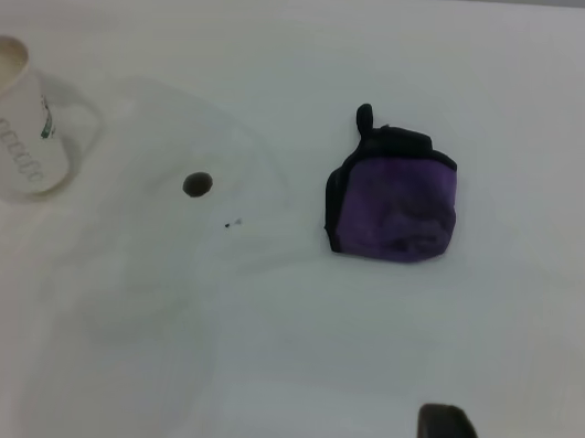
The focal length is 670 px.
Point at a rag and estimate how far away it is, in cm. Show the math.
Location: (395, 205)
Opposite edges: (331, 175), (455, 194)
Size in the image = √((455 − 331)² + (194 − 175)²) = 125 px
Physical size ≈ 11.1 cm
Depth = focal length × physical size / size in the image = 670 × 11.1 / 125 = 59.5 cm
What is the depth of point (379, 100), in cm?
67.1
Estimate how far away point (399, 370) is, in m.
0.511
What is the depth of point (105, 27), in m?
0.775
